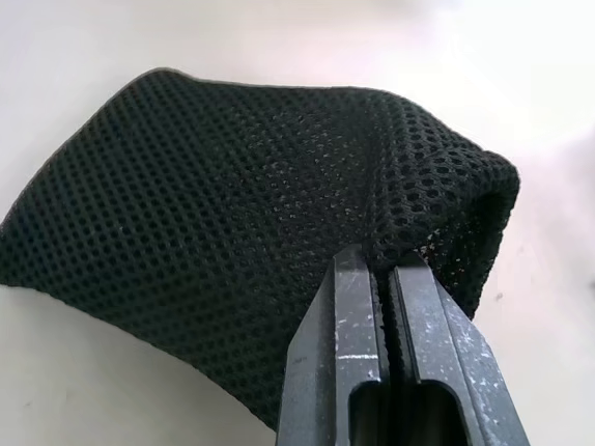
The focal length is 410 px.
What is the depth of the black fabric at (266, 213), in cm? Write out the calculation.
Physical size ≈ 8.8 cm
Edges: (188, 361), (334, 88)
Apparent size = √((334 − 188)² + (361 − 88)²) = 310 px
Distance from the camera = focal length × physical size / apparent size = 410 × 8.8 / 310 = 11.6 cm
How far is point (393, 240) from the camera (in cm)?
7.8
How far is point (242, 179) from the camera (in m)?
0.11
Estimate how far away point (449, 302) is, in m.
0.07
